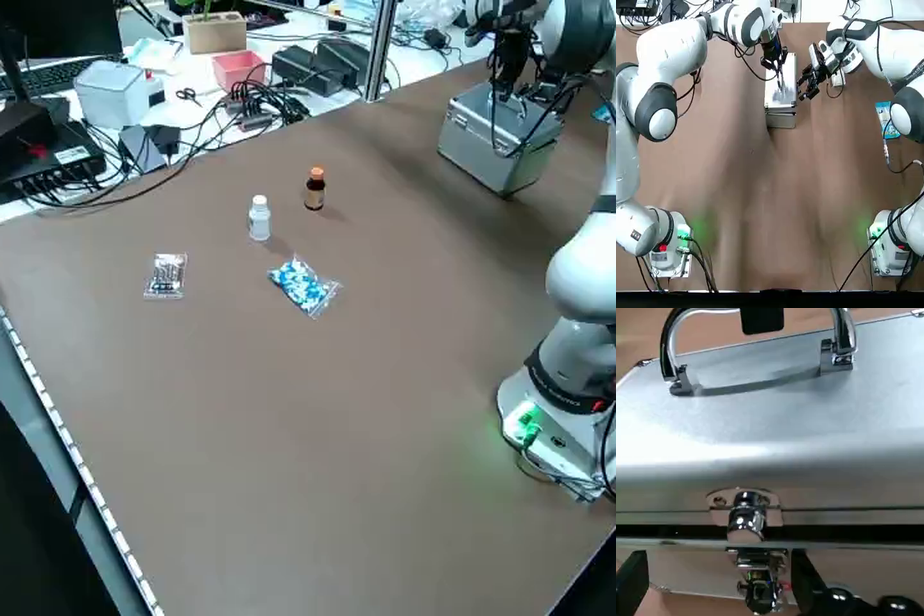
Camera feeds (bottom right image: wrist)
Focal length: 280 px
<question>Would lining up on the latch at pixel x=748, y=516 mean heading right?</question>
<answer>yes</answer>
